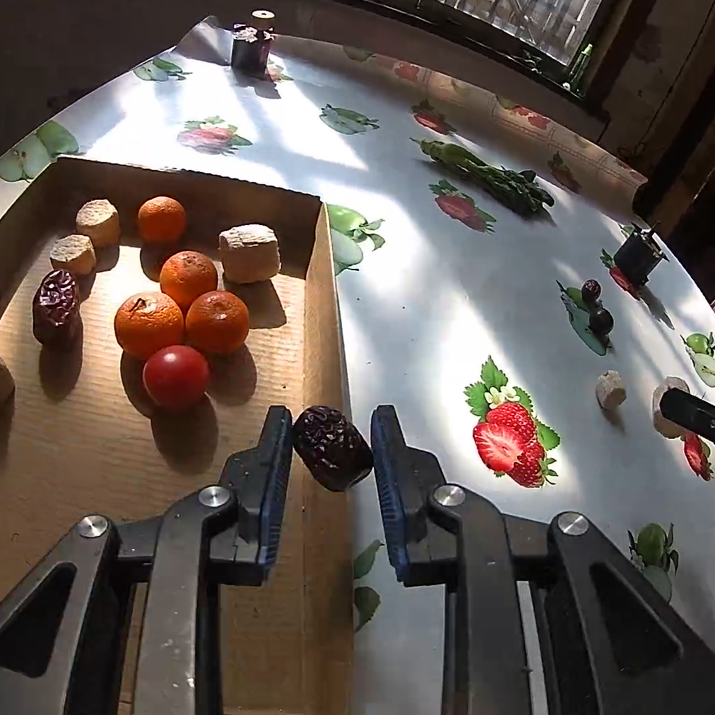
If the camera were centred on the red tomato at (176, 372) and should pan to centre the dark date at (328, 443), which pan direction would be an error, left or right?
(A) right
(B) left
B
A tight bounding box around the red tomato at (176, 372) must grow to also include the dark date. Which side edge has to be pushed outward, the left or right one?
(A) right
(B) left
A
